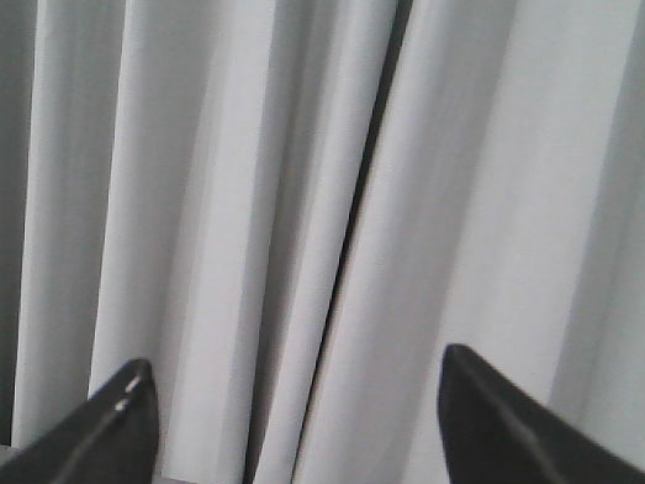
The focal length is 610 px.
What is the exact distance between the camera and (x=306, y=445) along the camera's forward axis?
2.159ft

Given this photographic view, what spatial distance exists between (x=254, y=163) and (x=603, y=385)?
43.8 centimetres

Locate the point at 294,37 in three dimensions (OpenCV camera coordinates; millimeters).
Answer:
(-28, -202, 598)

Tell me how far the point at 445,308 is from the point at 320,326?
0.463 ft

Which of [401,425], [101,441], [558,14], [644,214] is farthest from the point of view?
[401,425]

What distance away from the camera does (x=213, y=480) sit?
2.205ft

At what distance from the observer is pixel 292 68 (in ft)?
1.988

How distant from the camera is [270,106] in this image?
0.590 m

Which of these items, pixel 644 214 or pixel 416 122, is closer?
pixel 416 122

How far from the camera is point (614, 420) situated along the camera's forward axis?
66.8cm

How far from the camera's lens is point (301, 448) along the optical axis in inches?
26.18

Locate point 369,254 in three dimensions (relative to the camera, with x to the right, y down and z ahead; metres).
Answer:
(0.047, 0.013, 0.608)

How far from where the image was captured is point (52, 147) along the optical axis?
0.628 metres

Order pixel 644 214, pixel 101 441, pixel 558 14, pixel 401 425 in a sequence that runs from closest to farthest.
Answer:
pixel 101 441
pixel 558 14
pixel 644 214
pixel 401 425

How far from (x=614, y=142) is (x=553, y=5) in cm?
14.2

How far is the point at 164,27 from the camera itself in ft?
1.952

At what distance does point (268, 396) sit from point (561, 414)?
12.14 inches

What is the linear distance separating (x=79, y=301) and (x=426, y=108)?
1.434 ft

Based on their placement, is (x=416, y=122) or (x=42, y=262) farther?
(x=42, y=262)

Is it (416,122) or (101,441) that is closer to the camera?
(101,441)

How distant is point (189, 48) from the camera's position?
618 mm

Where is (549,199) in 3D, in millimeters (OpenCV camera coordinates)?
(221, -42, 607)

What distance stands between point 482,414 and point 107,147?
2.042ft
